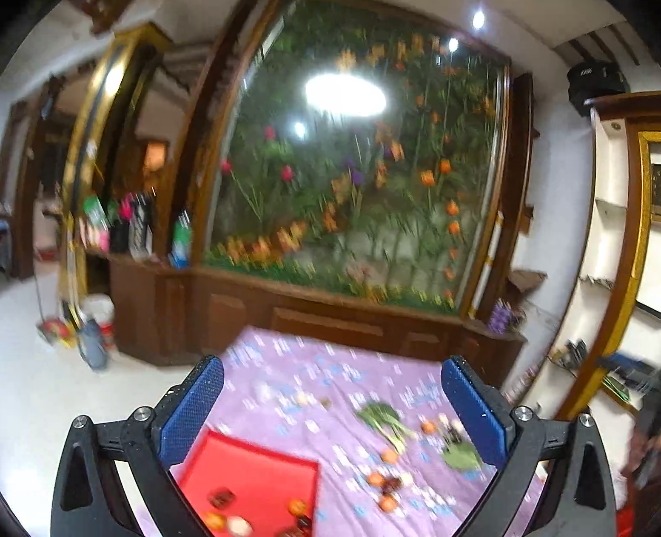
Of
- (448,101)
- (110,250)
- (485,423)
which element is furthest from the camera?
(448,101)

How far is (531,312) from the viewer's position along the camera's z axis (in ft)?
5.11

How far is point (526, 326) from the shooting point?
1578mm

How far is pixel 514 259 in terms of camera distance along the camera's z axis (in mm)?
1762

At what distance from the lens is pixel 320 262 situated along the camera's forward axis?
156.6 cm

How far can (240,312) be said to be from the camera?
1.50 meters

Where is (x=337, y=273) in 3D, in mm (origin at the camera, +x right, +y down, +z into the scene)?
(45, 28, 1588)

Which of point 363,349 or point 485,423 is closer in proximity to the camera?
point 485,423

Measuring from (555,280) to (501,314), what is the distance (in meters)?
0.53

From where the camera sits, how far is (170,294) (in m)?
1.37

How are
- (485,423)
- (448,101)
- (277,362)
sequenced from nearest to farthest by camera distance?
1. (485,423)
2. (277,362)
3. (448,101)

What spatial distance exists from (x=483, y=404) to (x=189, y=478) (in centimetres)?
48.0

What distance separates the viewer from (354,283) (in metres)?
1.60

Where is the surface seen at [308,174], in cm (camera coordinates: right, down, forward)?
(-12.5, -53.6, 142.2)

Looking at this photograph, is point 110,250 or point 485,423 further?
point 110,250

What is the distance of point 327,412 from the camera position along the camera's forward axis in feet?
1.91

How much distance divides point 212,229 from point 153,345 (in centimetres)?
85.9

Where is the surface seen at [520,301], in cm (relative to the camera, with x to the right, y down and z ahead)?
(146.4, 23.4, 161.5)

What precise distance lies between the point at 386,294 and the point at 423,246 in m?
0.39

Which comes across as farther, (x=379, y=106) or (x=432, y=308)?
(x=432, y=308)

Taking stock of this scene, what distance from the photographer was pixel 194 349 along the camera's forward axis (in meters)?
1.58

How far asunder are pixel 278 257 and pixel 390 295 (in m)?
0.73

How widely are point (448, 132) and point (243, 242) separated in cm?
147.0
